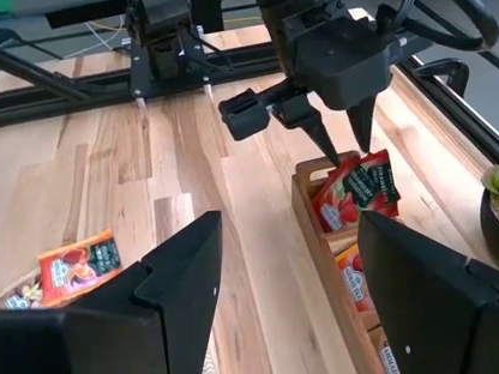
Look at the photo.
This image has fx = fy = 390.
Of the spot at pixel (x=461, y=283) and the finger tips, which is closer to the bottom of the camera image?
the spot at pixel (x=461, y=283)
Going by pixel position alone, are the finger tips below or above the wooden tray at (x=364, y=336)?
above
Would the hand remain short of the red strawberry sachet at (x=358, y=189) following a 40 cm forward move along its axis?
no
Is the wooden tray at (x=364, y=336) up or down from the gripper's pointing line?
down
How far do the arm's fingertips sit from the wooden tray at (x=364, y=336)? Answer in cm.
22.2 cm
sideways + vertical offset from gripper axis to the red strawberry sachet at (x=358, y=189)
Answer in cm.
right by 7.7 cm; down by 9.6 cm
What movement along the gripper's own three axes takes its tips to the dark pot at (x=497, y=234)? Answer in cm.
right by 20.2 cm; down by 13.1 cm; forward by 20.6 cm
